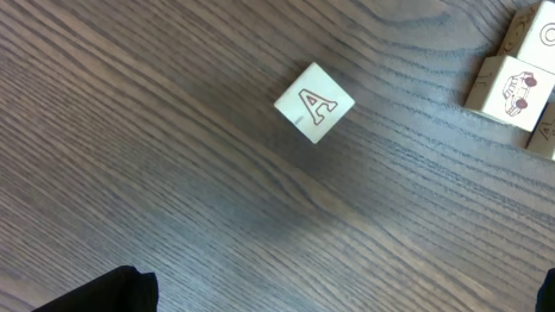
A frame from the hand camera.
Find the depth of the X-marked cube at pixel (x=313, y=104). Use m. 0.193
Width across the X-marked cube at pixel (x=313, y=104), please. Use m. 0.028
